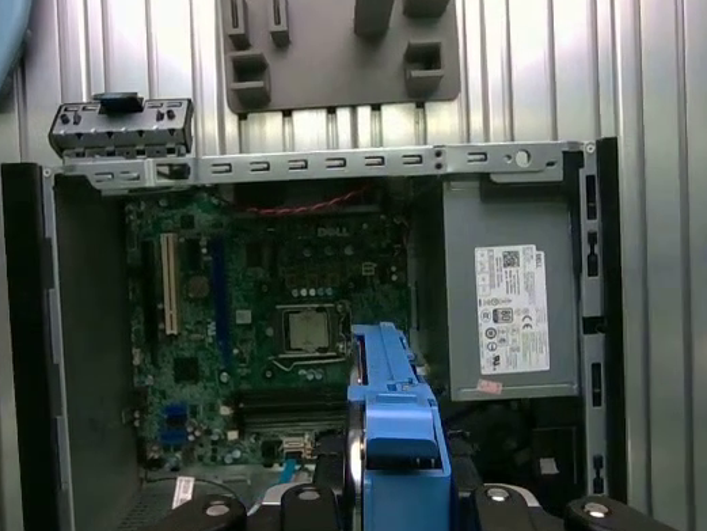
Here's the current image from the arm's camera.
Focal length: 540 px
- more distant of the point at (677, 247) / the point at (563, 254): the point at (677, 247)
- foreground pick, the point at (611, 355) vs the point at (415, 122): the point at (611, 355)
- the point at (415, 122)–the point at (124, 145) distance: 25 centimeters
